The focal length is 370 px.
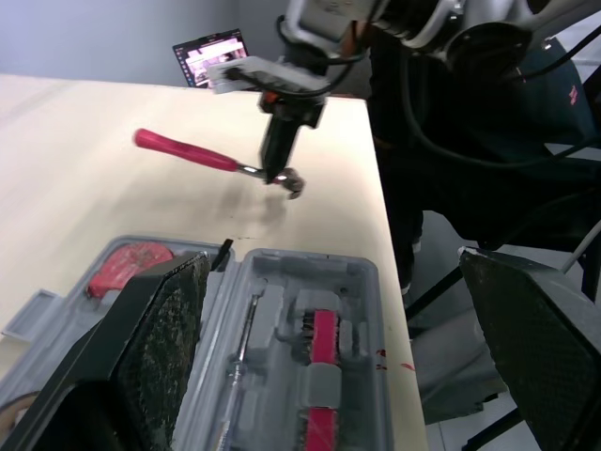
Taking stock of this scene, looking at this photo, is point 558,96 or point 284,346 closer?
point 284,346

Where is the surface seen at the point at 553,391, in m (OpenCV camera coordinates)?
(0.046, 0.030, 0.067)

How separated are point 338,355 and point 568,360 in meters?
0.21

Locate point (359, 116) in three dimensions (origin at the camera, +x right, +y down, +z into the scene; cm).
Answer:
(9.8, -19.1, 63.0)

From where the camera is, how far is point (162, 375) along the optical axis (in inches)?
2.76

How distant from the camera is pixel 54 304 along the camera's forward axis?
0.28 metres

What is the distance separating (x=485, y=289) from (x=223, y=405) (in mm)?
192

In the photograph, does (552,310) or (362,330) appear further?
(362,330)

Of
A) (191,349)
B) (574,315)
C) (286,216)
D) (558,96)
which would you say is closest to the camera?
(574,315)

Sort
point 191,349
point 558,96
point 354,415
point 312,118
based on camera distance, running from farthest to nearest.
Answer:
point 558,96 > point 312,118 > point 354,415 > point 191,349

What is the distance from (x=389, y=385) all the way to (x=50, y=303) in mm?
263

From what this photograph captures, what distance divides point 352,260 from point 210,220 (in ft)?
0.53

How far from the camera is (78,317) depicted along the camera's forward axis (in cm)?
27.1

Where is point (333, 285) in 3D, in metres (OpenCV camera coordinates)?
(0.028, 0.049, 0.319)

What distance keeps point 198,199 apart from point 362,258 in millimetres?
205

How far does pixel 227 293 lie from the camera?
11.52 inches

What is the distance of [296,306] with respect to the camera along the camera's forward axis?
0.29 m

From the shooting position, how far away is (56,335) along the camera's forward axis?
25.6 centimetres

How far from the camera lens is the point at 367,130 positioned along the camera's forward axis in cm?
58.8

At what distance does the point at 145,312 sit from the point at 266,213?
34.5cm

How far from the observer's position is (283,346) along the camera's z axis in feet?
0.88

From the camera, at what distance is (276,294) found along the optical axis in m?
0.30

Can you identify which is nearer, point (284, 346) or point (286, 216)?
point (284, 346)
